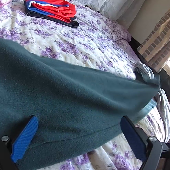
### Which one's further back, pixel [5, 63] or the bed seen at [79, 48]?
the bed seen at [79, 48]

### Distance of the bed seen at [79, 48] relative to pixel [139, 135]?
~27.1 cm

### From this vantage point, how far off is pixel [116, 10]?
~72.7 cm

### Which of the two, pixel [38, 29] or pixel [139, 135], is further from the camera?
pixel [38, 29]

